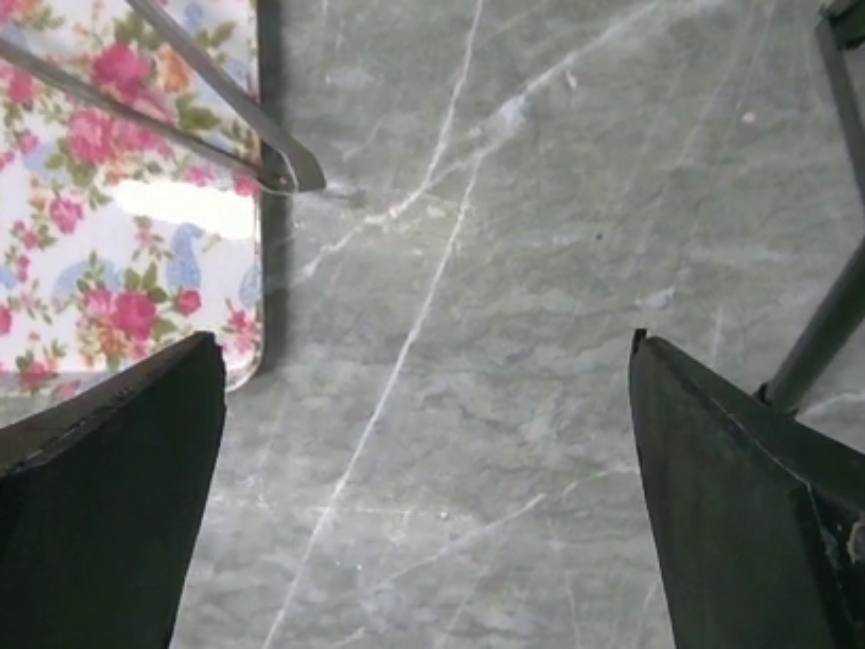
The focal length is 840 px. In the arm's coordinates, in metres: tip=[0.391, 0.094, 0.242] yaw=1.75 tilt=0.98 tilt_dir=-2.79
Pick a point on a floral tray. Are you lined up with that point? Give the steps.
Floral tray: at (60, 244)
Where the gripper would land if it went straight down: (575, 332)
Error right in the image ≈ -0.260 m
Error up in the image ≈ 0.043 m
Image right, in the arm's axes = (cos(yaw), sin(yaw)) = (cos(1.75), sin(1.75)) = (-0.178, 0.984)
Image up, in the arm's axes = (-sin(yaw), cos(yaw)) = (-0.984, -0.178)
Move = error right × image right + error up × image up = -0.260 × (-0.178, 0.984) + 0.043 × (-0.984, -0.178) = (0.004, -0.263) m
Goal = tip + move = (0.391, 0.094) + (0.004, -0.263) = (0.395, -0.169) m
Length of the move = √(0.004² + (-0.263)²) = 0.263 m
Lined up (within 0.02 m)? 0.263 ≥ 0.02, so no
